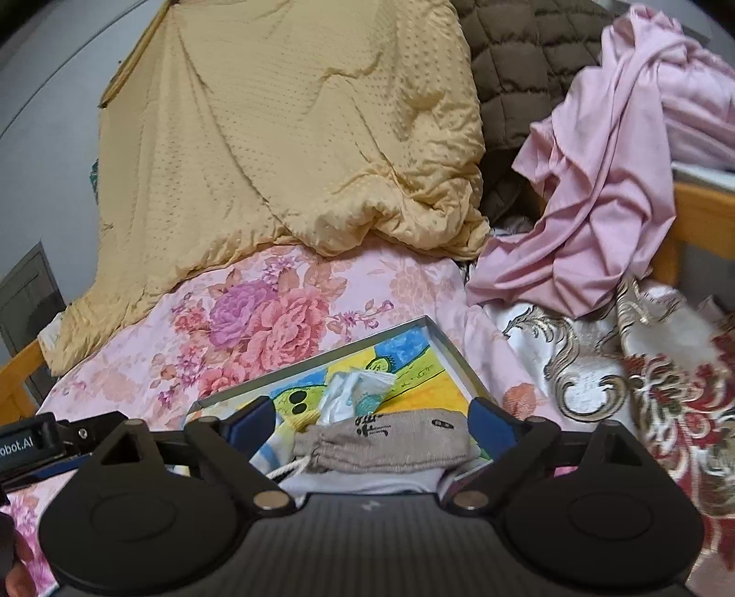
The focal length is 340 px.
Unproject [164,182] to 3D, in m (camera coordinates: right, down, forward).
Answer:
(-0.516, -0.339, 0.685)

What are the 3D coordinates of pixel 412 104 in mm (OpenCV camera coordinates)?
(75, -395, 537)

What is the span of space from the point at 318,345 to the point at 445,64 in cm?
50.4

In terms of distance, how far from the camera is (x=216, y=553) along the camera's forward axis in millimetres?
39

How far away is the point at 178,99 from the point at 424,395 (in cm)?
98.7

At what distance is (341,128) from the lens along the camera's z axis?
698 millimetres

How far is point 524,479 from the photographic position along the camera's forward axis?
62 mm

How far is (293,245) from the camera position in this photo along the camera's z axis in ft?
2.010

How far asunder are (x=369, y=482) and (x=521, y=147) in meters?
0.503

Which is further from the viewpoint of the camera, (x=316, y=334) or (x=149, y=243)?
(x=149, y=243)

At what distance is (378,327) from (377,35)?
68.0 cm

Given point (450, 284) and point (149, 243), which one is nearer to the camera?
point (450, 284)

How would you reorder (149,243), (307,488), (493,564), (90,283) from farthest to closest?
1. (90,283)
2. (149,243)
3. (307,488)
4. (493,564)

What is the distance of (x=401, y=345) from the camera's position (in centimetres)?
43.5

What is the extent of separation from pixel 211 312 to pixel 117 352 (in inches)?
9.02

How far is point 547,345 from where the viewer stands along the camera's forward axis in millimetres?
310

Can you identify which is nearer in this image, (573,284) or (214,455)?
(214,455)

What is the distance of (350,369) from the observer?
1.421 ft

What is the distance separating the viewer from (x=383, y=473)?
199mm

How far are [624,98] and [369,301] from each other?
45.5 centimetres

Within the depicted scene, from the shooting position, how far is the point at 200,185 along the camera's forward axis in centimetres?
69.9

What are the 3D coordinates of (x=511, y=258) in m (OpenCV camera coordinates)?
(0.171, -0.074, 0.389)

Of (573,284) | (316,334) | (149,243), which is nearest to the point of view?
(573,284)
